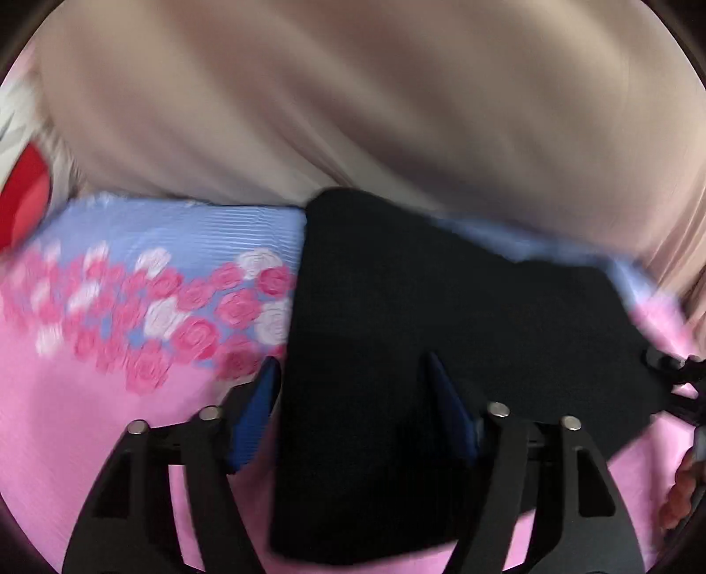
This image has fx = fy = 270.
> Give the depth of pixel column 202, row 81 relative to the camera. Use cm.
In this image, the depth of pixel column 202, row 81 is roughly 15.1 centimetres.
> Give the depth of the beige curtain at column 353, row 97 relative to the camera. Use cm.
In this image, the depth of the beige curtain at column 353, row 97 is roughly 15.5 centimetres.
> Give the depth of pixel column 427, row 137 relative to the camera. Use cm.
In this image, the depth of pixel column 427, row 137 is roughly 17.3 centimetres.
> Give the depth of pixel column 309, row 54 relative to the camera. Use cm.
In this image, the depth of pixel column 309, row 54 is roughly 12.8 centimetres.
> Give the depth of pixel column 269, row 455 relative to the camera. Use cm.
In this image, the depth of pixel column 269, row 455 is roughly 11.0 centimetres.
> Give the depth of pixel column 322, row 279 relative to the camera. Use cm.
In this image, the depth of pixel column 322, row 279 is roughly 16.6 centimetres.
